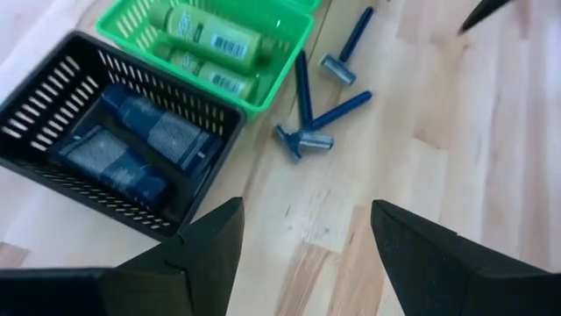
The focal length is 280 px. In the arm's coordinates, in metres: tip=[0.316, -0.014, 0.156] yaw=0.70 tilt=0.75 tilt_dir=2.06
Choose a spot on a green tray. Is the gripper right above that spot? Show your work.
Green tray: pixel (254, 75)
Going straight down, the gripper lands at: (263, 245)
Gap right in the image ≈ -0.016 m
Gap up in the image ≈ 0.155 m
Image right, in the arm's axes = (cos(yaw), sin(yaw)) = (cos(0.70), sin(0.70)) = (0.765, 0.644)
Image up, in the arm's axes = (-sin(yaw), cos(yaw)) = (-0.644, 0.765)
Move = gap right × image right + gap up × image up = -0.016 × (0.765, 0.644) + 0.155 × (-0.644, 0.765) = (-0.112, 0.108) m
Goal = tip + move = (0.316, -0.014) + (-0.112, 0.108) = (0.204, 0.094) m
Length of the move = √((-0.112)² + 0.108²) = 0.156 m
Lined up (within 0.02 m)? 0.156 ≥ 0.02, so no
